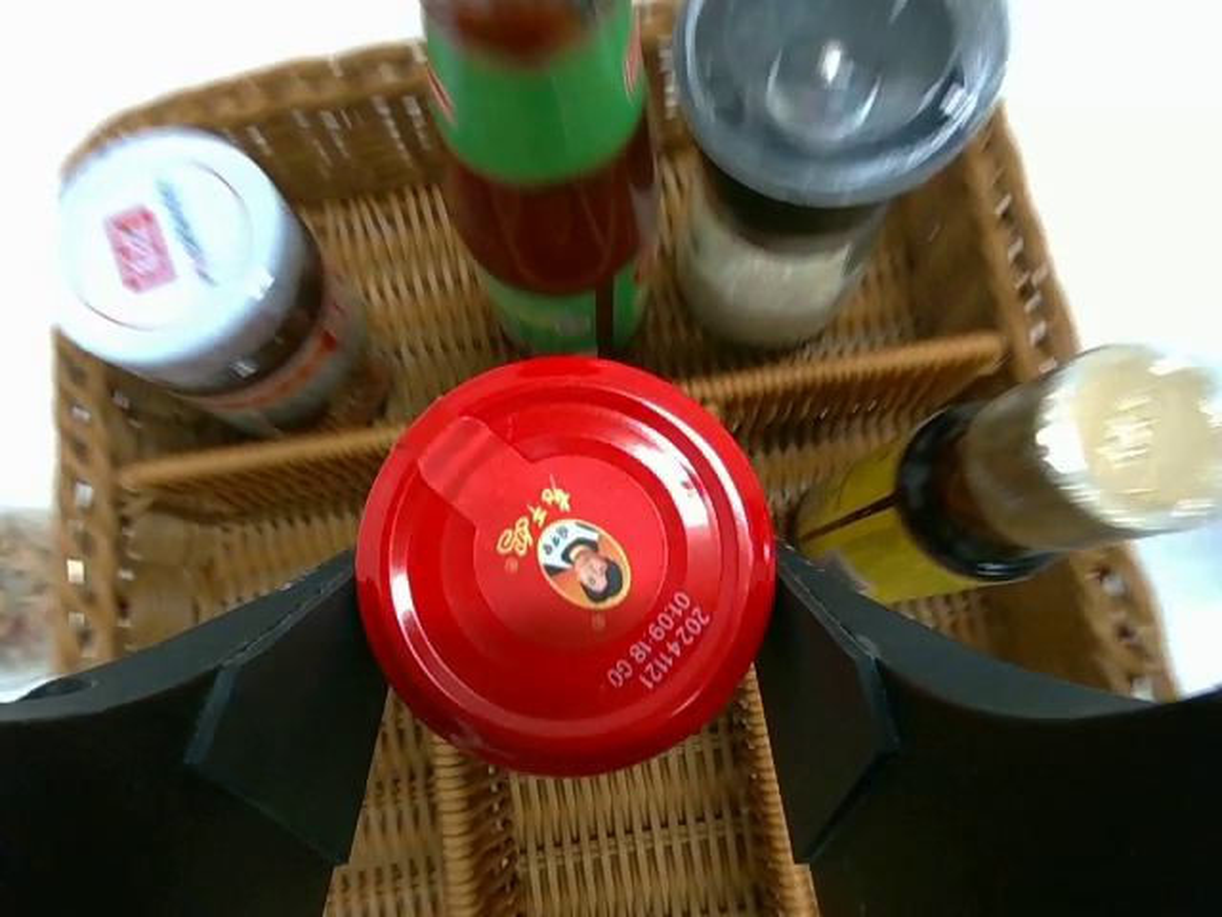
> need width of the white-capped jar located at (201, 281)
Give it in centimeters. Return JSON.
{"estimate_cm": 5.7}
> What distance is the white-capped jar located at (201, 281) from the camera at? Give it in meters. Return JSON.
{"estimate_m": 0.177}
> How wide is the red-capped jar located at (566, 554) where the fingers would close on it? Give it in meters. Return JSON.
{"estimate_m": 0.066}
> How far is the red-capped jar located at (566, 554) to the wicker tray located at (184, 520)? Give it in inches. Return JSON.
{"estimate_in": 7.2}
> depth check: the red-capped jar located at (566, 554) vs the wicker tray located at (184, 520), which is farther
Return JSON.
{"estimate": "wicker tray"}
